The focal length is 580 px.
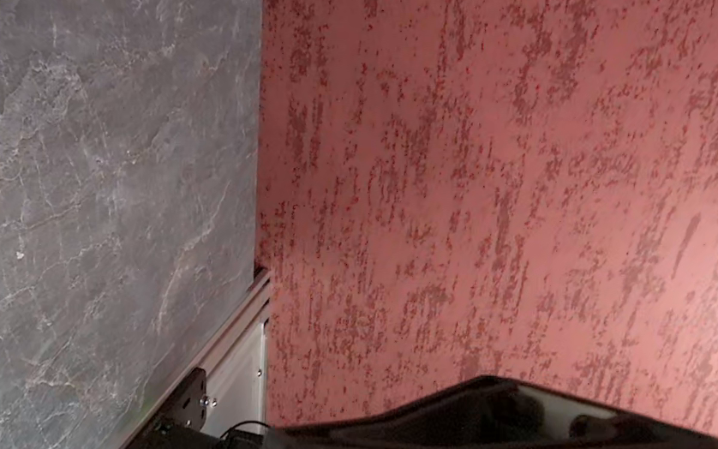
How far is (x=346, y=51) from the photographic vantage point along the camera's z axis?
2.196 ft

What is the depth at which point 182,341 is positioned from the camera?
538 millimetres

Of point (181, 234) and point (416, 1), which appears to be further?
point (416, 1)

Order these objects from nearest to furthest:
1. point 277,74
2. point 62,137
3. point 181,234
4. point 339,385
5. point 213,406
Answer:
point 62,137
point 181,234
point 213,406
point 277,74
point 339,385

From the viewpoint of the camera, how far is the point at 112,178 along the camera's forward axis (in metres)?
0.391

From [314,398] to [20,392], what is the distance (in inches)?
21.38

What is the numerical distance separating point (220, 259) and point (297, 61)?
0.767 feet

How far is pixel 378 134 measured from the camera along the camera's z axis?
690 mm

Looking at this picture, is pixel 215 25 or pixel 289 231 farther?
pixel 289 231

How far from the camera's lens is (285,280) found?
771mm

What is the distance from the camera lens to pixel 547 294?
708mm

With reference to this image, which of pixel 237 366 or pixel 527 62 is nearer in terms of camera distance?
pixel 527 62

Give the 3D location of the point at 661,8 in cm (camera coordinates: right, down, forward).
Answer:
(25.5, -17.3, 61.1)

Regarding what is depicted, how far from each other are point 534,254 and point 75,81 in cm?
52.1

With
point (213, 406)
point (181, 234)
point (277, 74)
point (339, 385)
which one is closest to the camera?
point (181, 234)

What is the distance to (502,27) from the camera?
2.091 feet

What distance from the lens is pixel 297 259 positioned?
757 mm

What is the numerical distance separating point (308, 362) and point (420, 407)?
68.1 centimetres

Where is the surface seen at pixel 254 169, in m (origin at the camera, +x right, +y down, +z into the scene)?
(-0.124, -0.058, 0.662)

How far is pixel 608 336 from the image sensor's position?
27.97 inches

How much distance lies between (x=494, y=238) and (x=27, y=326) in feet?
1.702

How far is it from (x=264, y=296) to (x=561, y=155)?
14.46 inches

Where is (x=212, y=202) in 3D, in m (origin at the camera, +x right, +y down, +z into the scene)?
(-0.147, -0.020, 0.563)
